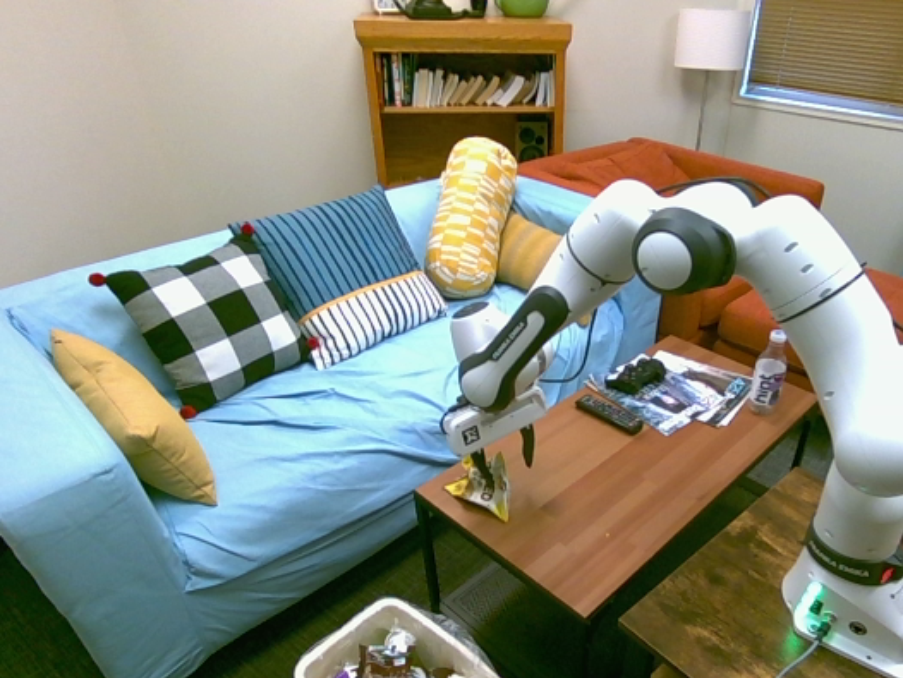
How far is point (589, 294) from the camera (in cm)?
93.7
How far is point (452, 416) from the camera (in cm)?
119.7
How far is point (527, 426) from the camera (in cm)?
128.7
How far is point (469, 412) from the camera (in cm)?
120.2
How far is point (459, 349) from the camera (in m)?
1.14
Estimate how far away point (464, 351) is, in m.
1.14
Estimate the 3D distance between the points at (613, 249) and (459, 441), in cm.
48.1
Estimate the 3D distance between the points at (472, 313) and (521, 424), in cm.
24.9
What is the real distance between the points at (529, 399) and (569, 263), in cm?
38.4
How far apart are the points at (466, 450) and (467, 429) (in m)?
0.04
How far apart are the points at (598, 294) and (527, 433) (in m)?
0.42
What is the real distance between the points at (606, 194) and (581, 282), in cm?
11.8
